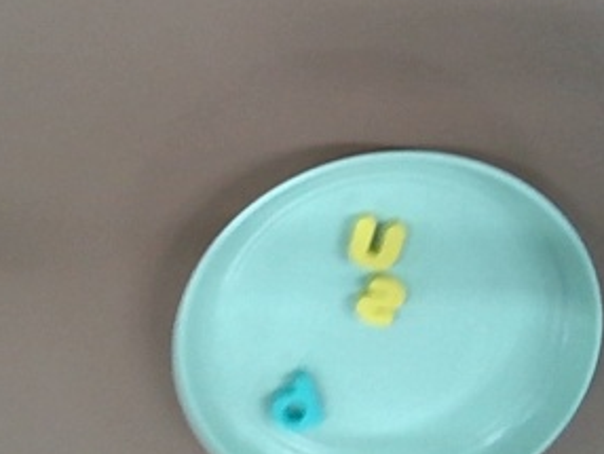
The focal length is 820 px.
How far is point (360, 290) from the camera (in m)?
0.392
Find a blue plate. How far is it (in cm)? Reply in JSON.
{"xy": [349, 406], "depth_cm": 41.9}
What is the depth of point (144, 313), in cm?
39.9
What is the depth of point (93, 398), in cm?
41.8
